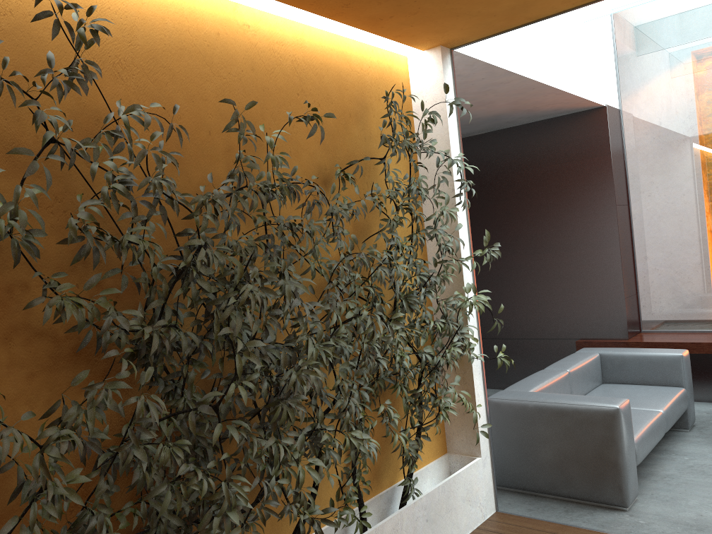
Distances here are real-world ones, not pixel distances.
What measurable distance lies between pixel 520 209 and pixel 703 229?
1.83m

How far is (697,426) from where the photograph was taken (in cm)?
535

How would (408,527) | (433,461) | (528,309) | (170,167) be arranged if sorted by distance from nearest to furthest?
(170,167)
(408,527)
(433,461)
(528,309)

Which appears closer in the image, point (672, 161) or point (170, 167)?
point (170, 167)

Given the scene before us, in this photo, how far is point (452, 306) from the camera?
3744 mm

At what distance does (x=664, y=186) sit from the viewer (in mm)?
6525

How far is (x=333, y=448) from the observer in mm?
3005

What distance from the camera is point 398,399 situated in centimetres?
374

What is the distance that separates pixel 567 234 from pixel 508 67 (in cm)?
262

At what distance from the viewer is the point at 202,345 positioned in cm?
233

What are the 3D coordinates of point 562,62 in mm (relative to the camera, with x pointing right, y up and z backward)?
(1821, 1802, -5525)

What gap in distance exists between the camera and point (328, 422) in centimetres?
325

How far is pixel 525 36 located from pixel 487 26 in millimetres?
1468

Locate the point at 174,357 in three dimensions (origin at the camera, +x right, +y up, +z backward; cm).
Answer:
(-70, -35, -242)

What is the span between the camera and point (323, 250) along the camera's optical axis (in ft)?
10.9

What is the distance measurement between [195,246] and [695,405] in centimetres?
547

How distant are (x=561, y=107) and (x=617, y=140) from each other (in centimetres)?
85

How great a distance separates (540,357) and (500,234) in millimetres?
1460

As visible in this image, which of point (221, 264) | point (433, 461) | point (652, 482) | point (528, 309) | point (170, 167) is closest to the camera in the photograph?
point (221, 264)

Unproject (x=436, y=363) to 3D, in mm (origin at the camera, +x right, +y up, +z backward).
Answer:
(453, -540, -3510)

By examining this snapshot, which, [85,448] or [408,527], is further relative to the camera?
[408,527]

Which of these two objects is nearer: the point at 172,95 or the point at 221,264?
the point at 221,264

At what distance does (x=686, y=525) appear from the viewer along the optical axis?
362 centimetres
